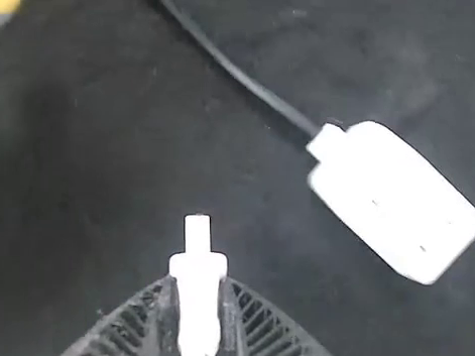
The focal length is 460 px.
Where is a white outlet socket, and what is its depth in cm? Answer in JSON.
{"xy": [396, 199], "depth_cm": 14.9}
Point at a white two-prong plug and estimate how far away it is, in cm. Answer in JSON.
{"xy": [194, 331], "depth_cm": 12.0}
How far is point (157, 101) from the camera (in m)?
0.16
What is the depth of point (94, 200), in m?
0.16
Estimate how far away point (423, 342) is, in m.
0.17
